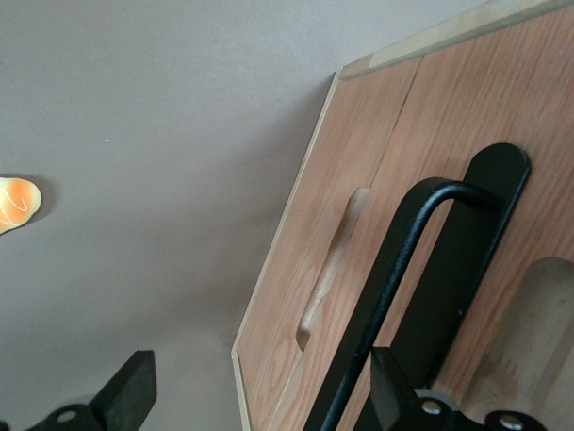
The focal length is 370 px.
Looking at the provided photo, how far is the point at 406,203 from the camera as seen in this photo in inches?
5.71

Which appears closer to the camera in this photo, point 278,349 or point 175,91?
point 278,349

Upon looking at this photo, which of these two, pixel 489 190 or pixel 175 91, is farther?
pixel 175 91

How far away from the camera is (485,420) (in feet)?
0.332

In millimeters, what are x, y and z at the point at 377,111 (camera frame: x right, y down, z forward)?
(64, -73, 260)

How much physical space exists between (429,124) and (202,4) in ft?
0.808

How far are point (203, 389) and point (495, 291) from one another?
14.88 inches

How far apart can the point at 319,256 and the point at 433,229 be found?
0.391 feet

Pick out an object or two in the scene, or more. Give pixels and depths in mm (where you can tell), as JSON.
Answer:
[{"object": "thin black wire u-shaped handle", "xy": [397, 261]}, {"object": "light beech-wood top drawer", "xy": [360, 261], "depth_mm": 220}]

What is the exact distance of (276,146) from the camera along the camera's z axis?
1.232ft

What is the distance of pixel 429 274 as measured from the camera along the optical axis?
0.525 feet

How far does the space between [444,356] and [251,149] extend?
275 mm

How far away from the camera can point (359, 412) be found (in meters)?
0.179

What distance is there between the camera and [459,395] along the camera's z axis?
0.135 m

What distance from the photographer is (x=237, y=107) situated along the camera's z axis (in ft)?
1.171

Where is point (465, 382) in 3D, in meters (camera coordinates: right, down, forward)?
(0.066, 0.062, 0.134)

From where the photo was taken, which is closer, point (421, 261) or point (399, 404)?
point (399, 404)

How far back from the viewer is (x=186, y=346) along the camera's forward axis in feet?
1.322
